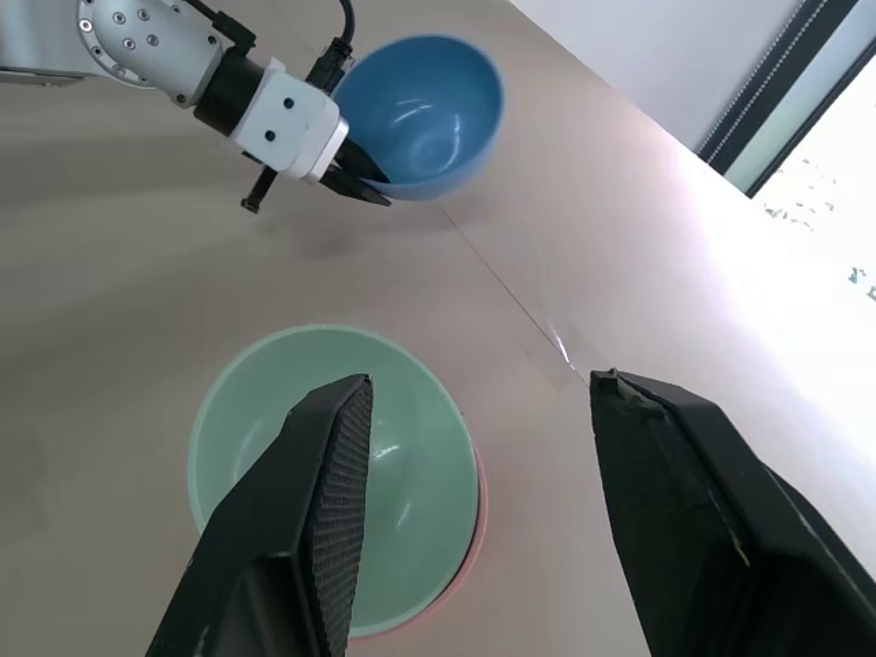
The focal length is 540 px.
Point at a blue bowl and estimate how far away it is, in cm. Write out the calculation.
Position in the image: (420, 103)
Edge pixels: (398, 41), (458, 187)
Size in the image = √((458 - 398)² + (187 - 41)²) = 158 px
Actual size ≈ 11.5 cm
Distance from the camera = focal length × actual size / size in the image = 540 × 11.5 / 158 = 39.3 cm
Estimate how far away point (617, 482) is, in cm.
8.6
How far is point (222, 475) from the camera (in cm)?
22.2
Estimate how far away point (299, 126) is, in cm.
30.5
